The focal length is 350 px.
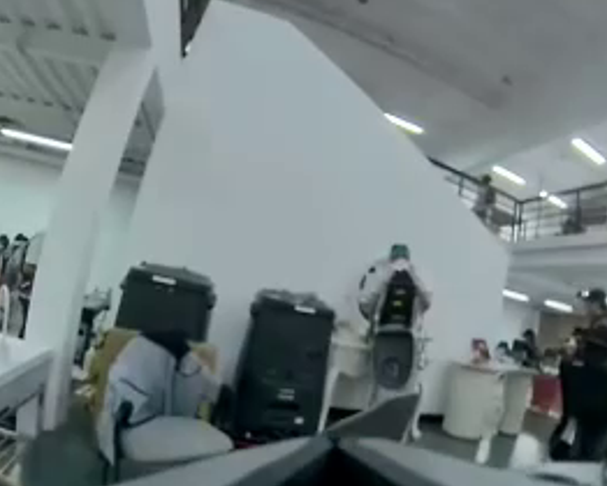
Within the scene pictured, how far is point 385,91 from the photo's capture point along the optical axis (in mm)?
7097

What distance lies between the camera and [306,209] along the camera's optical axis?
10.001 ft

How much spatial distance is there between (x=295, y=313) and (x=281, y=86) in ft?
6.79

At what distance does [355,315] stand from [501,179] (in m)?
7.25

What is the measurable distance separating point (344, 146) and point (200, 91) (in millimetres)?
1376

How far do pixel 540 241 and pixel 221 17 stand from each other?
5393 mm

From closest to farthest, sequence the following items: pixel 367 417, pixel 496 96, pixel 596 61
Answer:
pixel 367 417
pixel 596 61
pixel 496 96

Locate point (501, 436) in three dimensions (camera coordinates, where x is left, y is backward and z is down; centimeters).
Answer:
(-211.2, -306.4, 206.3)

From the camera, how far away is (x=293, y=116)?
10.047 feet

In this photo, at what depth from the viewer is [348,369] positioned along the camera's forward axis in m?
2.66

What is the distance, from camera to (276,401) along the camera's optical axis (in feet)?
6.92

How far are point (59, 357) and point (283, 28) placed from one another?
3.27 meters

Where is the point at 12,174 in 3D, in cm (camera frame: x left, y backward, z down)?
(411.0, -413.6, -101.4)

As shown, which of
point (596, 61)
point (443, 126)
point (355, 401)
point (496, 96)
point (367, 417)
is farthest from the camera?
point (443, 126)

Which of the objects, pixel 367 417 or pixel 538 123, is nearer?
pixel 367 417

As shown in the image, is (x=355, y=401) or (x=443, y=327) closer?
(x=355, y=401)

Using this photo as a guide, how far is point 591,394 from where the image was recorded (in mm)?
1536

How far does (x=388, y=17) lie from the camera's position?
5.28 metres

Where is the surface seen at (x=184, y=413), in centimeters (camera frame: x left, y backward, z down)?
(54.3, -141.8, 75.8)

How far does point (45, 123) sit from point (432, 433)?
18.749 ft

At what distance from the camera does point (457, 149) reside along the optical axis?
8035 millimetres

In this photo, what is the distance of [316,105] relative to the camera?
314.8cm

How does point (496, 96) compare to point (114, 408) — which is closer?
point (114, 408)
